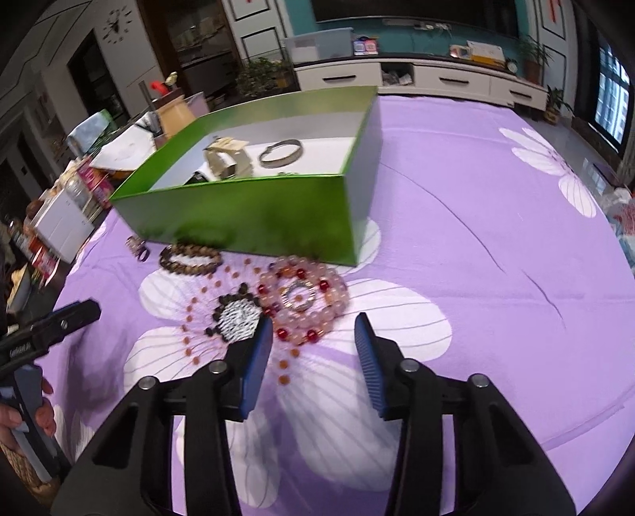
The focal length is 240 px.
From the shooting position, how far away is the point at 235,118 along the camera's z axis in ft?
0.998

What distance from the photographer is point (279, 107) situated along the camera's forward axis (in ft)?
0.910

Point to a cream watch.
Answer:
(226, 159)

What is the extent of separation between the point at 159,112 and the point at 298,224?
0.405 metres

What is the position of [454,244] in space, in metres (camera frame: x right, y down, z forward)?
(0.106, -0.010, 0.162)

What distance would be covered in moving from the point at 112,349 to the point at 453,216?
335mm

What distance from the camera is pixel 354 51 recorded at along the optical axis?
1.234 meters

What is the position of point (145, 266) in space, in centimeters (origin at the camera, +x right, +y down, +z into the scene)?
(-18.8, 0.9, 22.5)

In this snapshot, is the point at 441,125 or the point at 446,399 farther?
the point at 441,125

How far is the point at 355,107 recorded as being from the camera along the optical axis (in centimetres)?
25.1

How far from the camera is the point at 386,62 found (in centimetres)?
124.7

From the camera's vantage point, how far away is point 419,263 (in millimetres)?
160

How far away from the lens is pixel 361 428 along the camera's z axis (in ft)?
0.343

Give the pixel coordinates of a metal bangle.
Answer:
(281,152)

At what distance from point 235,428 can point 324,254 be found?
12.9 centimetres

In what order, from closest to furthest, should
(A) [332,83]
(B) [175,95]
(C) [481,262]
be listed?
(C) [481,262] → (B) [175,95] → (A) [332,83]

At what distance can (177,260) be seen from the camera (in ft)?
0.711

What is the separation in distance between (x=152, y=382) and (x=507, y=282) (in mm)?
205

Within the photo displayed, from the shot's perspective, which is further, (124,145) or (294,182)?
(124,145)
